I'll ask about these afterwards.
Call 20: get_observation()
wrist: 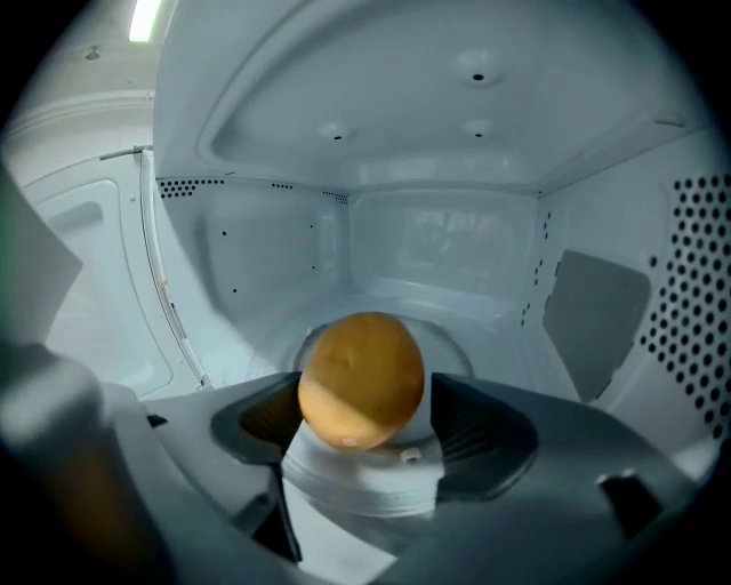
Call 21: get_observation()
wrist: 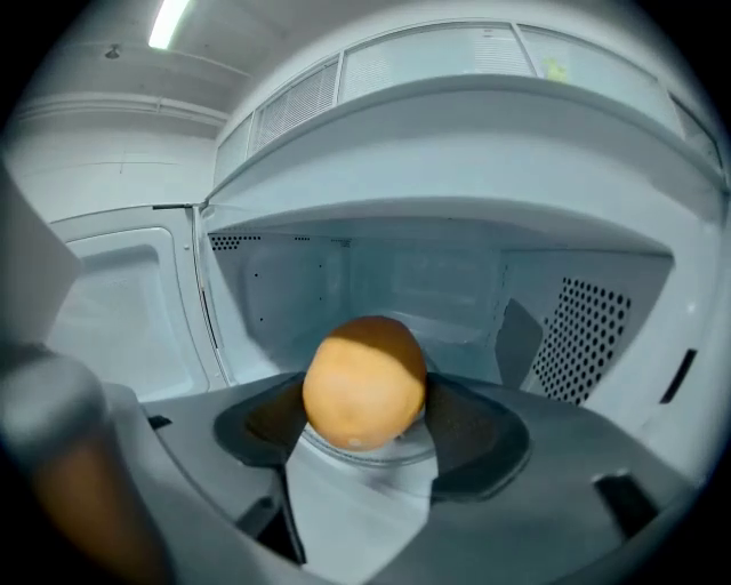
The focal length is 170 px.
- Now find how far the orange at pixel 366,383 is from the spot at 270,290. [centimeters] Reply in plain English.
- The distance separating the spot at 270,290 and the orange at pixel 366,383 is roughly 20.8 cm.
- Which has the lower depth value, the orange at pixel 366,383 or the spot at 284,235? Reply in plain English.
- Between the orange at pixel 366,383 and the spot at 284,235, the one more in the foreground is the orange at pixel 366,383.
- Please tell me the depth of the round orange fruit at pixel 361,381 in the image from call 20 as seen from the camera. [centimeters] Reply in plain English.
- The scene depth at the round orange fruit at pixel 361,381 in the image from call 20 is 6.8 cm.
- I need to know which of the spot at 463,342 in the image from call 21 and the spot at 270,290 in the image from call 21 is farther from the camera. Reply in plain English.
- Comparing how far the spot at 463,342 in the image from call 21 and the spot at 270,290 in the image from call 21 are from the camera, the farther is the spot at 463,342 in the image from call 21.
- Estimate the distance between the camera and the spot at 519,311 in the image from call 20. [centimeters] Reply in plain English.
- Relative to the camera, the spot at 519,311 in the image from call 20 sits at a depth of 17.8 cm.
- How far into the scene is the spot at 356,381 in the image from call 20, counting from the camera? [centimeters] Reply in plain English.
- From the lens, the spot at 356,381 in the image from call 20 is about 6.8 cm away.
